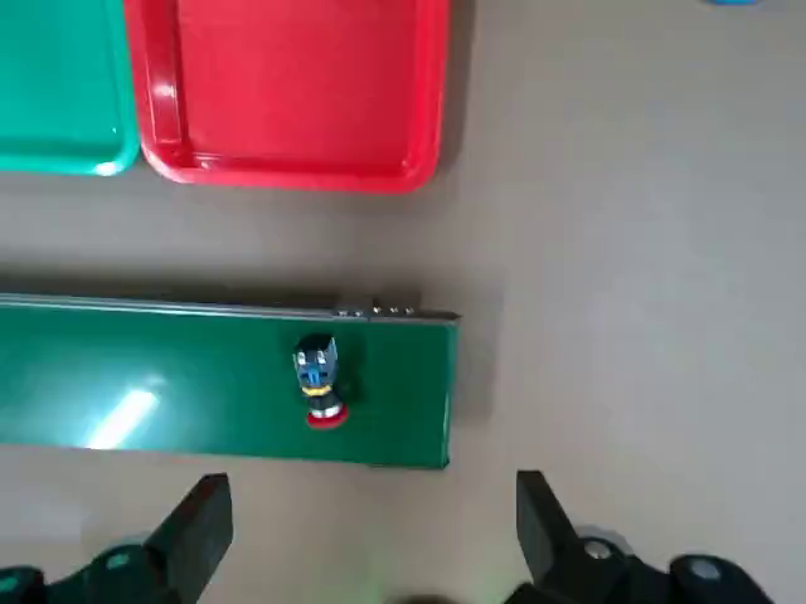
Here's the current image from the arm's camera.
Ignoring left-right and up-down, how far ahead of the fingers along the gripper's axis is the conveyor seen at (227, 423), in cm? 31.3 centimeters
what sideways move puts the gripper in line with the conveyor, in cm? left by 16.7 centimeters
